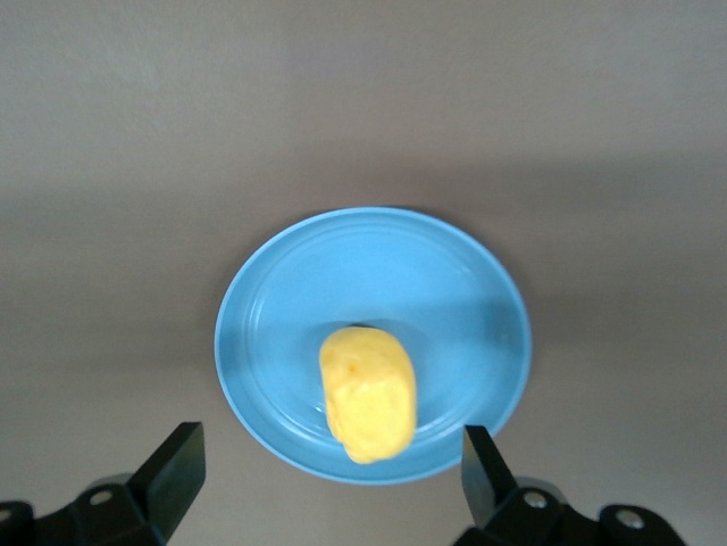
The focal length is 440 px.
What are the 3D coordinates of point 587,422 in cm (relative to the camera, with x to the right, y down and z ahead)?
(16.1, 10.7, 31.7)

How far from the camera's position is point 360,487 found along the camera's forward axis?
0.344 m

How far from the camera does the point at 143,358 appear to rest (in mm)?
310

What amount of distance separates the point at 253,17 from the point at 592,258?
245 mm

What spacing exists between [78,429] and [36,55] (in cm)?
25.9

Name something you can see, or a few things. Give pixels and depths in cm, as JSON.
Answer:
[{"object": "potato", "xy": [367, 393], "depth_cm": 25.9}]

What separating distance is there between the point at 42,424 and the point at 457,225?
13.41 inches

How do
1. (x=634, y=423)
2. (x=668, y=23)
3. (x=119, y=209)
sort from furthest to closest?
(x=634, y=423) → (x=119, y=209) → (x=668, y=23)

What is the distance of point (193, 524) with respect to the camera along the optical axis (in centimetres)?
36.3

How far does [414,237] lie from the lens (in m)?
0.265

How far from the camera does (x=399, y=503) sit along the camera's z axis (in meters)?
0.348

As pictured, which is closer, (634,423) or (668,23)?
(668,23)

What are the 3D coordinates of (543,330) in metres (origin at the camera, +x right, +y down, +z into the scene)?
(0.119, 0.037, 0.294)

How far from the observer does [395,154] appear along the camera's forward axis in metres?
0.258

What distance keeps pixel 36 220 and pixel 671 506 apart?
0.502 metres

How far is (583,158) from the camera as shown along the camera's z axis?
25.6cm

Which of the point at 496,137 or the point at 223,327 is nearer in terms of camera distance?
the point at 496,137

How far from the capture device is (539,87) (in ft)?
0.800
